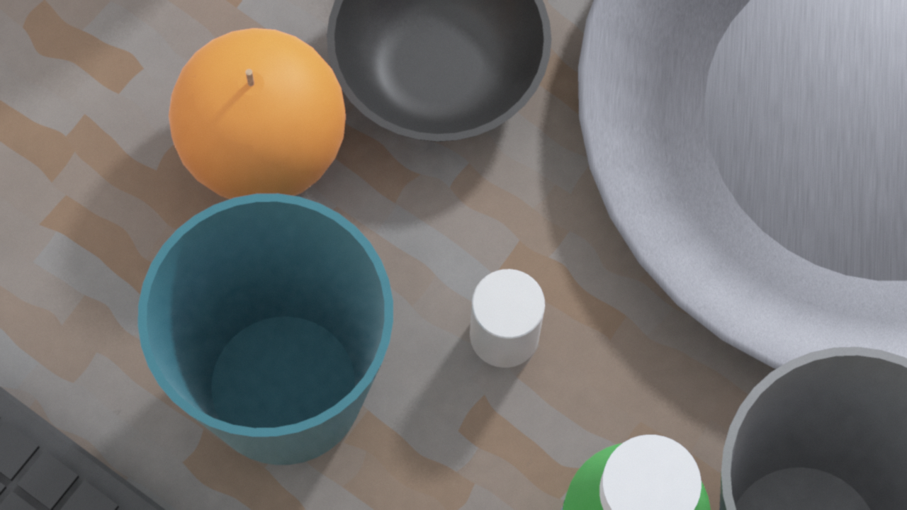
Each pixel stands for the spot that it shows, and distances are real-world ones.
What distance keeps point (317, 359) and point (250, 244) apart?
0.070 m

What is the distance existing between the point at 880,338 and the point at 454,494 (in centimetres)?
17.3

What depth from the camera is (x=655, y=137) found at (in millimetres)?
808

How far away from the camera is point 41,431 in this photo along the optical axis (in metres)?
0.763

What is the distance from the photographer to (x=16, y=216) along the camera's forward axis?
2.643 feet

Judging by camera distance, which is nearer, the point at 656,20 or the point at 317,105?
the point at 317,105

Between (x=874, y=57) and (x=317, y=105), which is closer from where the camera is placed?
(x=317, y=105)

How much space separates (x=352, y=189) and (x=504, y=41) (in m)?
0.087

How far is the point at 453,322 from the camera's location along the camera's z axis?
2.604 feet

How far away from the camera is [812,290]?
79.2cm

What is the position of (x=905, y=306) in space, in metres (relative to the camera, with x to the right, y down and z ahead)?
(0.175, 0.020, 0.790)

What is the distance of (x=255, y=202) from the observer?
707 millimetres

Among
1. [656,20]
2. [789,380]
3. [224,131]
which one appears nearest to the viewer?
[789,380]

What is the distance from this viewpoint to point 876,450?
736 mm

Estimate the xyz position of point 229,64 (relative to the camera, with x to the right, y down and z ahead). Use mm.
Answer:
(-83, -71, 762)

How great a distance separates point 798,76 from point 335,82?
0.625ft

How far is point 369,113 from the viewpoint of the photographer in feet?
2.596

